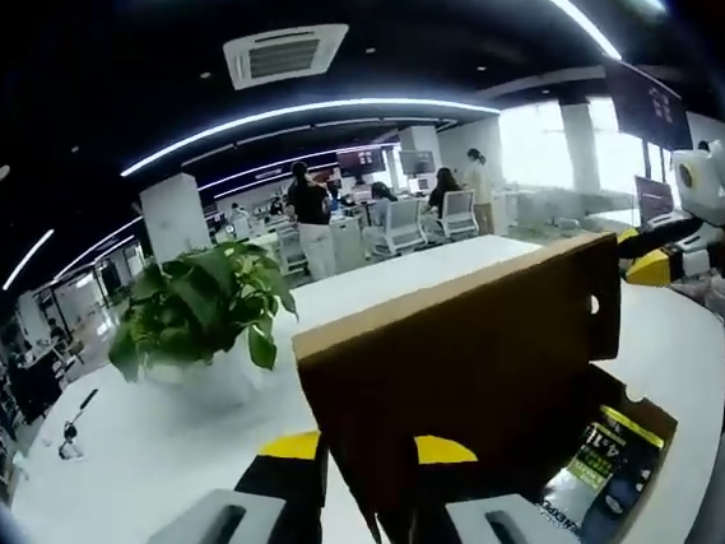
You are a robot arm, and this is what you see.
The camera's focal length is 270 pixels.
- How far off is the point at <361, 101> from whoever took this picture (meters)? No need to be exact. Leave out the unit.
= 3.6
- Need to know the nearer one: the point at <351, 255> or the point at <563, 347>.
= point at <563, 347>
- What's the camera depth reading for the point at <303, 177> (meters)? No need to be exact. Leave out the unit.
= 2.6
